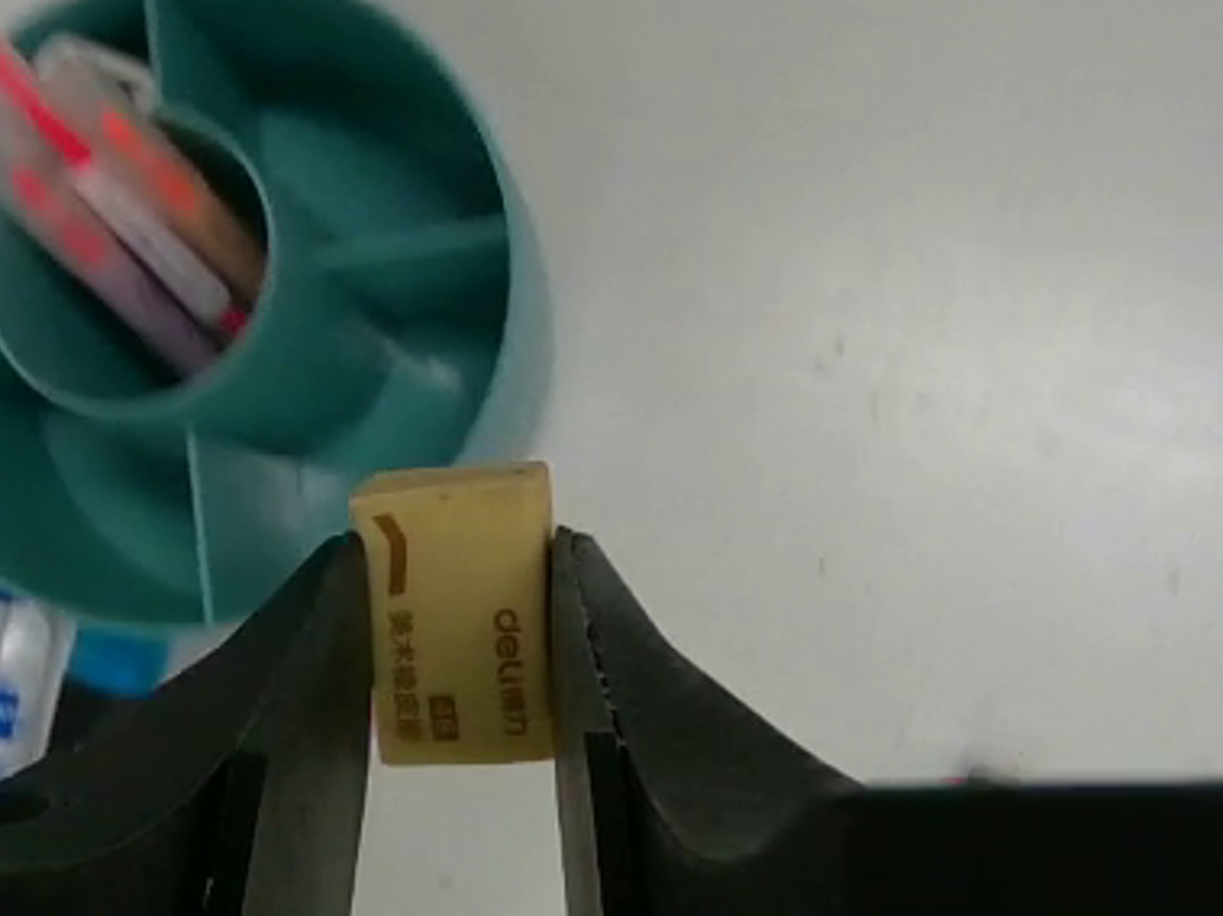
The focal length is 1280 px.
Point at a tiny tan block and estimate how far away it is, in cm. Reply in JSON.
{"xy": [456, 614], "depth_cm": 14.4}
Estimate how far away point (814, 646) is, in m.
0.329
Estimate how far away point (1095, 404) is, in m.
0.325
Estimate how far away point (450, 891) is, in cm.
33.7
